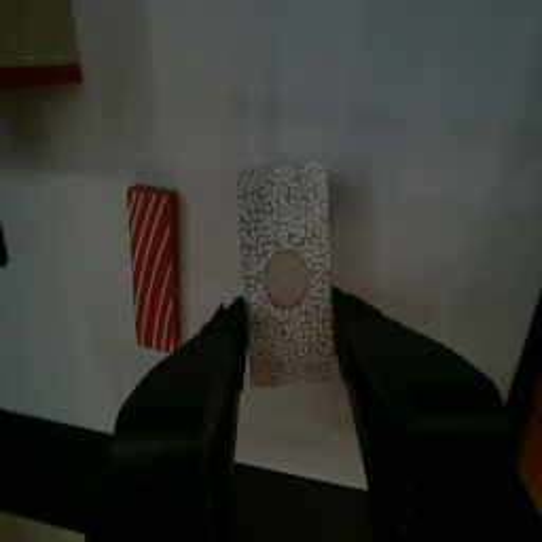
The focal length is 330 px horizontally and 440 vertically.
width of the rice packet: 1.3 inches
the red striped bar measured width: 1.1 inches
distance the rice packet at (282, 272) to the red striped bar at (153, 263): 3.8 inches
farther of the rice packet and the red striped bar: the red striped bar
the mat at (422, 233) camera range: 6.7 inches
